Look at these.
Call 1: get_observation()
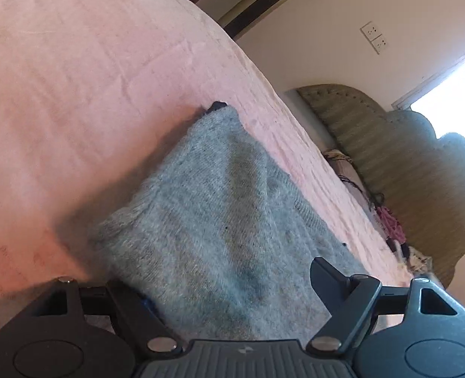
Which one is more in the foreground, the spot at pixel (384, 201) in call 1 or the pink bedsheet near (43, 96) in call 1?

pink bedsheet near (43, 96) in call 1

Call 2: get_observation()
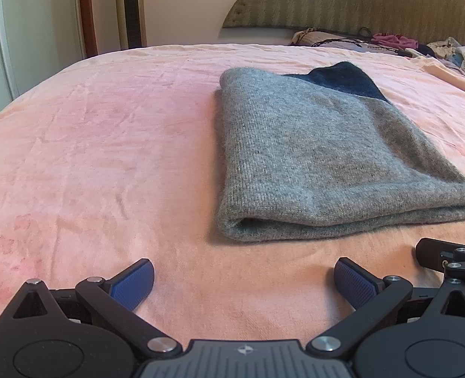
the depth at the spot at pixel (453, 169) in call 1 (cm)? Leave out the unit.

137.0

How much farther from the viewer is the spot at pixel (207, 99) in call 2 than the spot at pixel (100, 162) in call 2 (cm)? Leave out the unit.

10.9

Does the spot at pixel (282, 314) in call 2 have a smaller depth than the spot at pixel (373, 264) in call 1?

Yep.

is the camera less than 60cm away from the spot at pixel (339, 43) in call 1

Nope.

